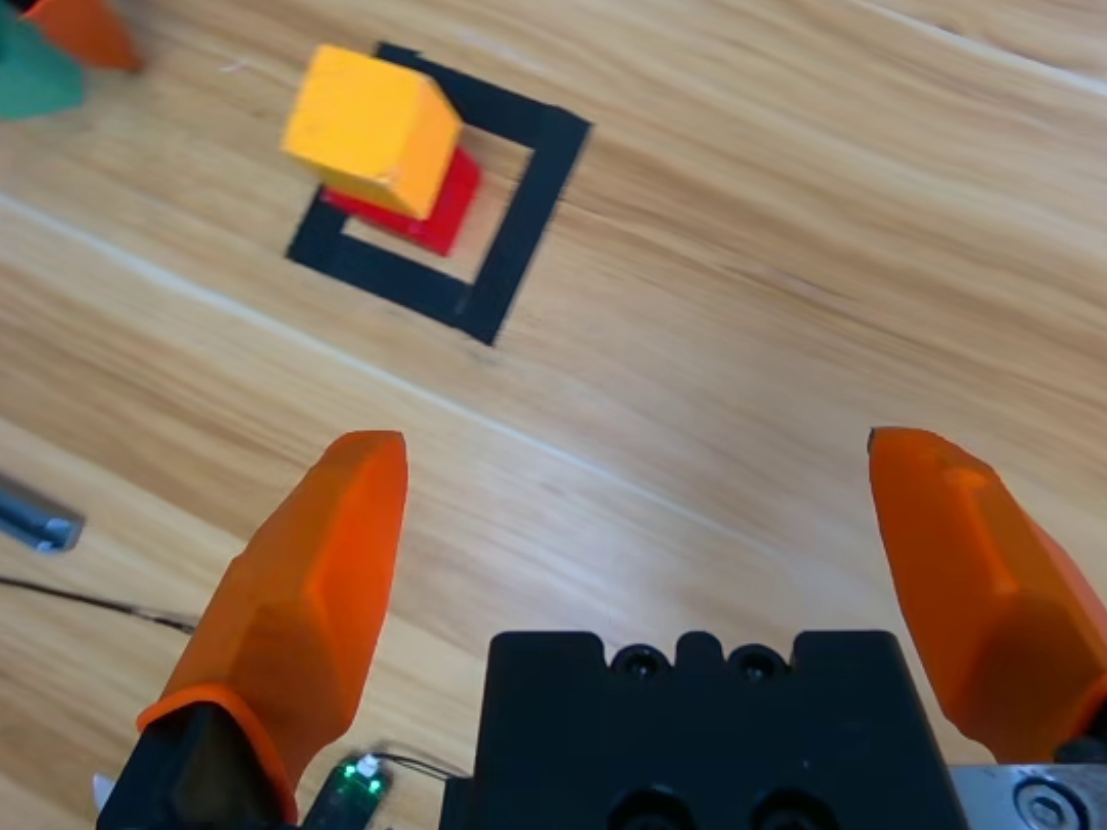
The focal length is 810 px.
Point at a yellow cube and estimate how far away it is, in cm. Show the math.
Pixel: (376, 128)
Opposite edges: (295, 103), (452, 157)
Apparent span = √((452 − 295)² + (157 − 103)²) = 166 px
Physical span ≈ 5.4 cm
Depth = focal length × physical span ÷ apparent span = 810 × 5.4 ÷ 166 = 26.3 cm
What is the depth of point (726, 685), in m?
0.078
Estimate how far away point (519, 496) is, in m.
0.331
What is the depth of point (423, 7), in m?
0.344
